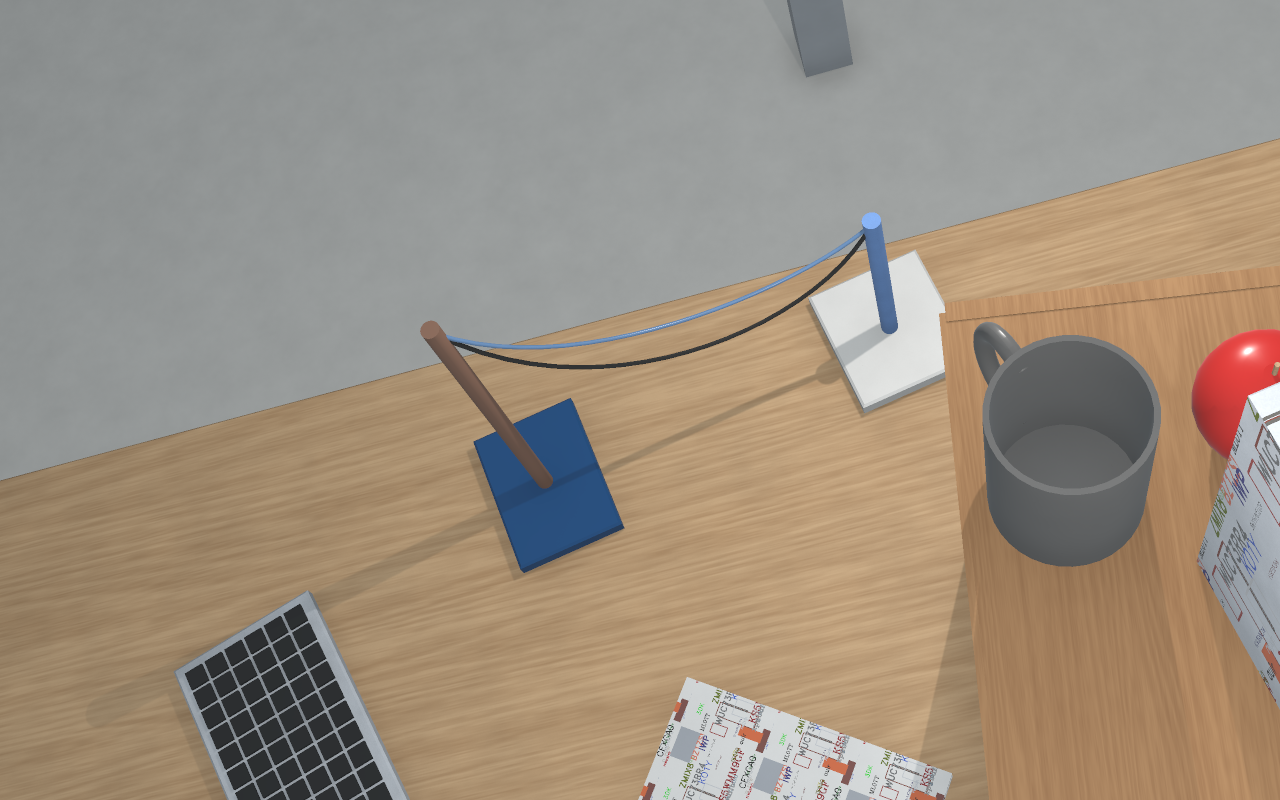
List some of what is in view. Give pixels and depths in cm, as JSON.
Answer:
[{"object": "mug", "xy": [1065, 441], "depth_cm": 84.0}]

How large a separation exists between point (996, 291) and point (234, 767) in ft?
2.40

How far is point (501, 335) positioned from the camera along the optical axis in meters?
2.15

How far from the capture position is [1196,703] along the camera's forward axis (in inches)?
30.74

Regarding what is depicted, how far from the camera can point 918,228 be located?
6.817 ft

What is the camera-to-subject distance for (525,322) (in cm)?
214.6

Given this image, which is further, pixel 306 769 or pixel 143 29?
pixel 143 29

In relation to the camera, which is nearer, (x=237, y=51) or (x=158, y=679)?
(x=158, y=679)

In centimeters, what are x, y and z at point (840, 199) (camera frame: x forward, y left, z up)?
(211.8, -25.9, 25.9)

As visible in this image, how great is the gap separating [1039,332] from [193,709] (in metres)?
0.81

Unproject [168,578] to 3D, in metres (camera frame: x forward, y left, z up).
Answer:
(1.418, 0.407, -0.154)

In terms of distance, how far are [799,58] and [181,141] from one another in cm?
90.1

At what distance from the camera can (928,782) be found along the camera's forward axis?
120.6 centimetres

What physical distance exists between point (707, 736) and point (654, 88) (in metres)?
1.21

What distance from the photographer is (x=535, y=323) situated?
214.2cm

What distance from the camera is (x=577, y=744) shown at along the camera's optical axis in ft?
4.21

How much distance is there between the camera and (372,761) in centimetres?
129.9

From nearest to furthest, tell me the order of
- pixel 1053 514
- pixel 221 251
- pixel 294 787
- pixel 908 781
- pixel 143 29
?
1. pixel 1053 514
2. pixel 908 781
3. pixel 294 787
4. pixel 221 251
5. pixel 143 29
